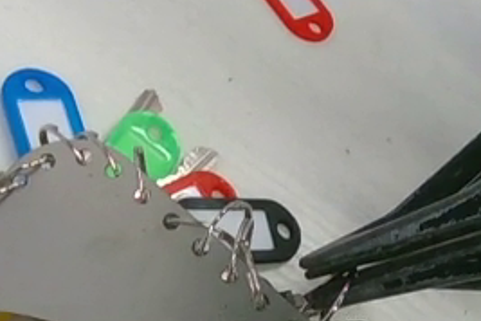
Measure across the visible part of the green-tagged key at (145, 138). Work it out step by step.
True span: about 2.2 cm
Edges: (121, 119), (178, 164)
Span in the image = sqrt((178 - 121)^2 + (164 - 119)^2) = 73 px
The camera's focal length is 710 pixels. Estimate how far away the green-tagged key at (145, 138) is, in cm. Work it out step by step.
Distance = focal length * true span / span in the image = 710 * 2.2 / 73 = 21.4 cm
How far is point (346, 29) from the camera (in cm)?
28.8
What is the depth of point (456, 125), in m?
0.288
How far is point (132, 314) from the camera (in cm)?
16.8
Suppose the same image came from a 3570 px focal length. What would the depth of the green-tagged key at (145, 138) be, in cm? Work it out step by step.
Distance = focal length * true span / span in the image = 3570 * 2.2 / 73 = 107.6 cm
